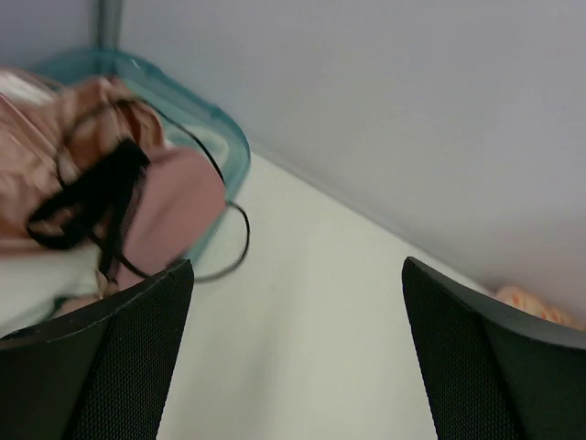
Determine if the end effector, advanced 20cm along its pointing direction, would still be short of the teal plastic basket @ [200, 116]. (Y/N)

Y

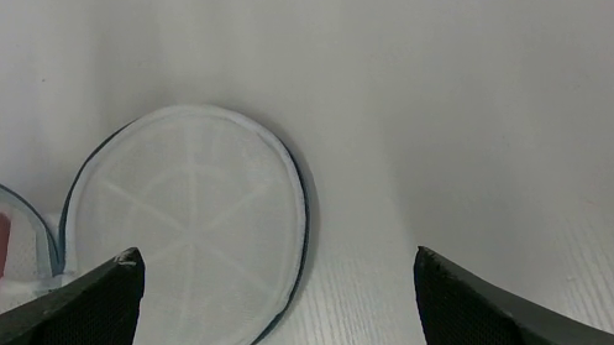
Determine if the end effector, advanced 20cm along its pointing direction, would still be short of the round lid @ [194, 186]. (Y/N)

N

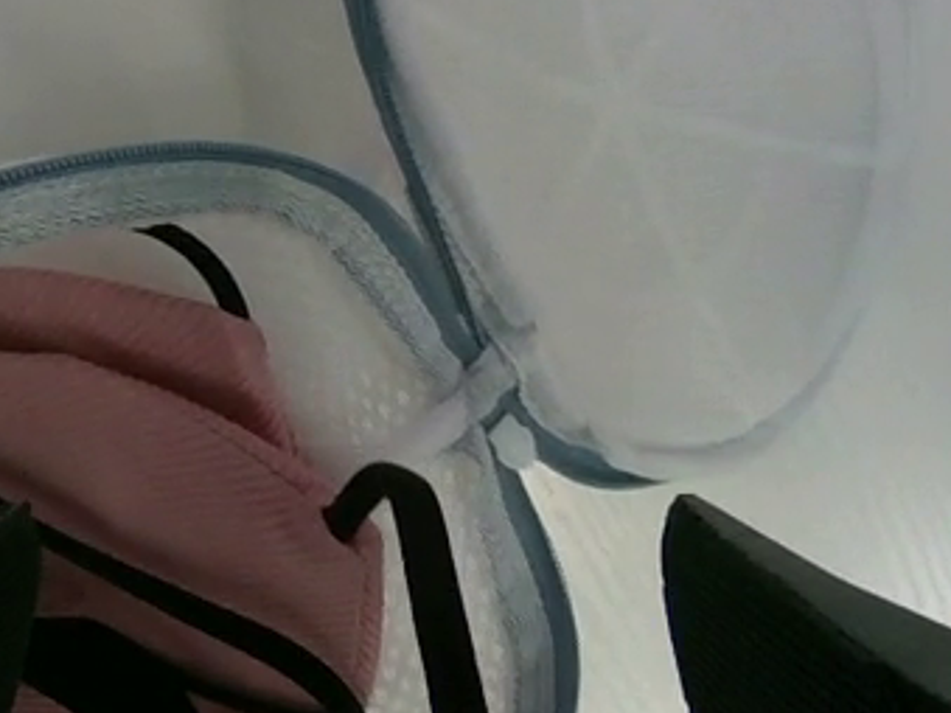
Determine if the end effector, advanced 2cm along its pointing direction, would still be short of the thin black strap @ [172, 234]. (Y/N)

Y

